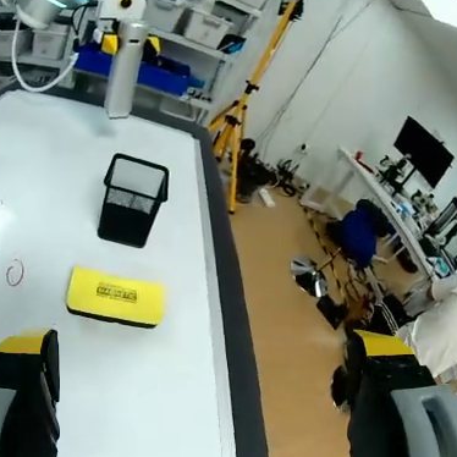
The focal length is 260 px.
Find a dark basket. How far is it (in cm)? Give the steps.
Position in the image: (136, 181)
Edges: (121, 242), (143, 160)
Size in the image = √((143 − 121)² + (242 − 160)²) = 85 px
True size ≈ 11.6 cm
Depth = focal length × true size / size in the image = 260 × 11.6 / 85 = 35.5 cm
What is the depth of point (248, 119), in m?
2.483
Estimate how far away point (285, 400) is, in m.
1.035
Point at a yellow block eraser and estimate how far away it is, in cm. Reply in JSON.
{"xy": [100, 296], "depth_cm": 25.8}
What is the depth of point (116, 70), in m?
0.365
